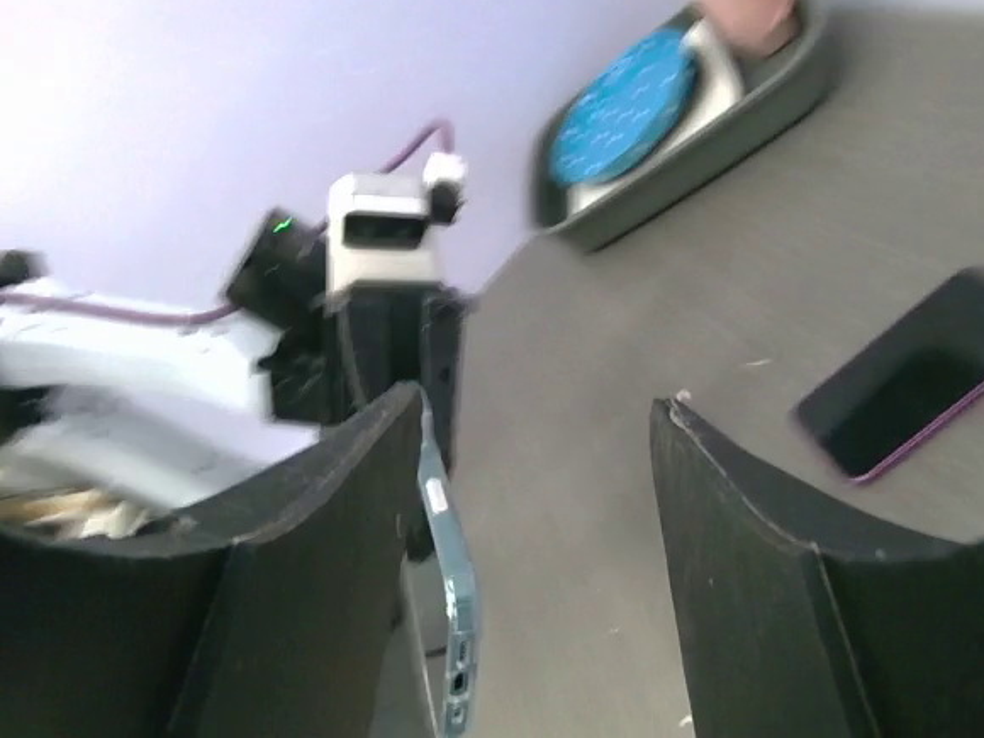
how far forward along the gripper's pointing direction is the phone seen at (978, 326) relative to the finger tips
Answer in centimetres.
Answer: 16.6
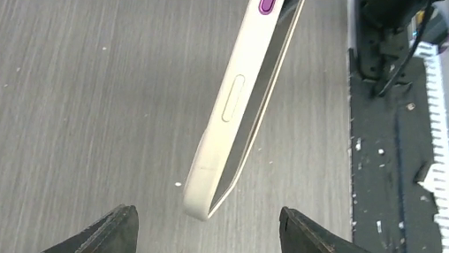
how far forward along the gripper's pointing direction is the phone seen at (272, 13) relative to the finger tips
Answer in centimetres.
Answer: 3.7
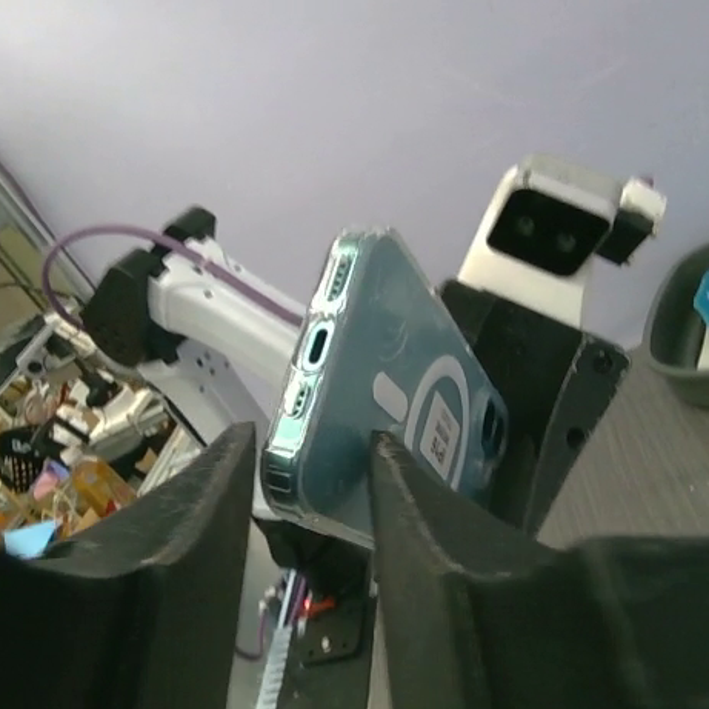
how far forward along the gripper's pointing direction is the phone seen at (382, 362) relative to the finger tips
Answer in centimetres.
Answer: 2.2
